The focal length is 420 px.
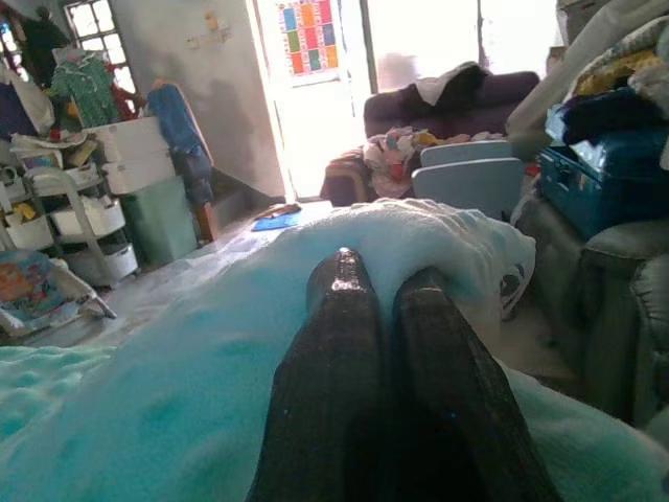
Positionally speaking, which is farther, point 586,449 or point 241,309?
point 241,309

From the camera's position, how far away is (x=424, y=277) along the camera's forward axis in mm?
86

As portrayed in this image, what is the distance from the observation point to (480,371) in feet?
0.201

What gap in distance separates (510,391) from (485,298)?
4.6 cm

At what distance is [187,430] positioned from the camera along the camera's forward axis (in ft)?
0.259

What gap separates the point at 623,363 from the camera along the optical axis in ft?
3.073

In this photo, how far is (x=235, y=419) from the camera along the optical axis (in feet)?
0.256

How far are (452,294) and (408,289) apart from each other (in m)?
0.020

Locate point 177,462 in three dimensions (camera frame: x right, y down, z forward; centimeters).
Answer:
(-2.8, 3.7, 7.4)

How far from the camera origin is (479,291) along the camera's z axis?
10.3 centimetres

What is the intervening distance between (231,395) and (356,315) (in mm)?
33

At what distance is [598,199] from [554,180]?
1.232ft

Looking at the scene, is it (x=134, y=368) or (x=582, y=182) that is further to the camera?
(x=582, y=182)

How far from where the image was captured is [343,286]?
3.05 inches

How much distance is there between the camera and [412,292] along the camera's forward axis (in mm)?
79

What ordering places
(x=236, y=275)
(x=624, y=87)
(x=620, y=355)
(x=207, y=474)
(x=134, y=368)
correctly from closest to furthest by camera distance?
(x=207, y=474)
(x=134, y=368)
(x=236, y=275)
(x=620, y=355)
(x=624, y=87)

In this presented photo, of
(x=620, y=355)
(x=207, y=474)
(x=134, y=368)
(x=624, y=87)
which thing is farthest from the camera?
(x=624, y=87)

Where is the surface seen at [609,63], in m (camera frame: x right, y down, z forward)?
(0.792, -0.543, 1.238)

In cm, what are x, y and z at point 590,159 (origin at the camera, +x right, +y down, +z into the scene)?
(65.4, -23.3, 110.1)

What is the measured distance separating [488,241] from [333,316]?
8.2 cm

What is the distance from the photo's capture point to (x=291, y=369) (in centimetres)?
6.2

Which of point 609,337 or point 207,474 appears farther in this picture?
point 609,337
